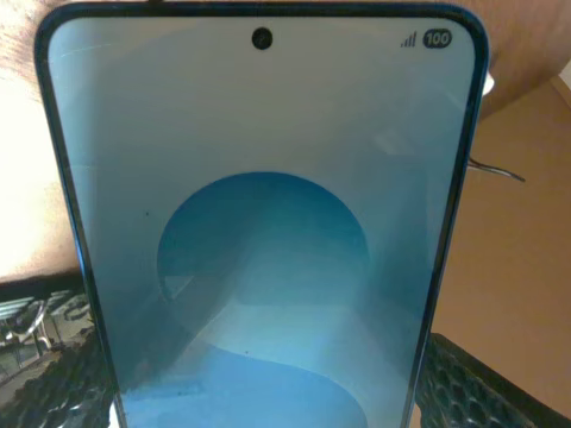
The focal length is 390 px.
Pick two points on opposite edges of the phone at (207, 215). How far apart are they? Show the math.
Actual span ≈ 7.4 cm
Opposite edges: (70, 215), (453, 215)
Span in pixels = 453 - 70 = 383 px
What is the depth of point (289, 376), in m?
0.091
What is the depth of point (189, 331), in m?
0.085
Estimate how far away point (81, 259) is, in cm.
7.8
